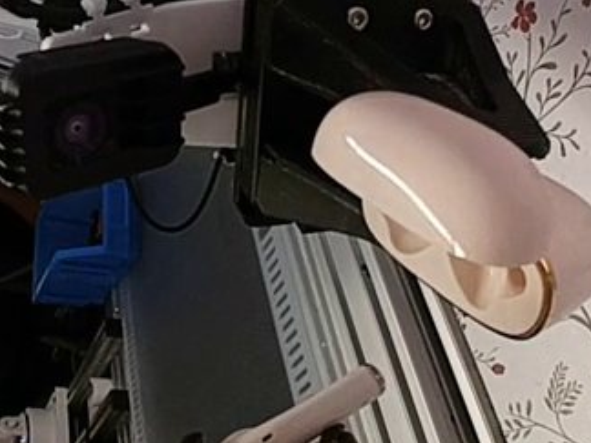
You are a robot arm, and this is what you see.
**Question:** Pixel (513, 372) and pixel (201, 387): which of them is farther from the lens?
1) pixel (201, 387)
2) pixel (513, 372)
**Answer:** 1

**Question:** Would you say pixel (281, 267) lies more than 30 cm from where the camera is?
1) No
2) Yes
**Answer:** 2

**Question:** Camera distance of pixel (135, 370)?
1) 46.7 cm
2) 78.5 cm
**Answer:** 2

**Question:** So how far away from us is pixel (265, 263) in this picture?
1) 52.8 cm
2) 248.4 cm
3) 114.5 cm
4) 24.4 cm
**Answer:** 1

